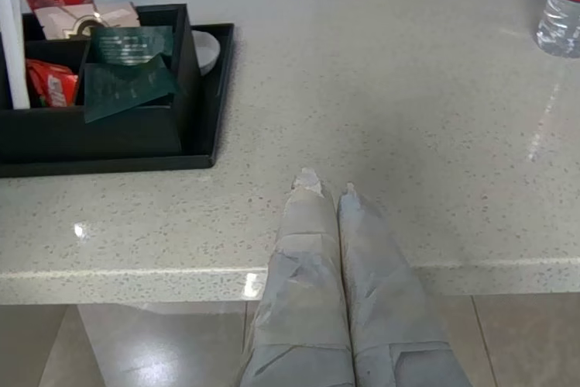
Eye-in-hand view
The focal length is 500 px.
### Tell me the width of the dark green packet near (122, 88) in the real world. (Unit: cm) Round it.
3 cm.

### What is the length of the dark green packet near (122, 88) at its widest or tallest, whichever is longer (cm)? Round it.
6 cm.

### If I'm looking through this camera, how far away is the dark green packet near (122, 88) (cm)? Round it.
37 cm.

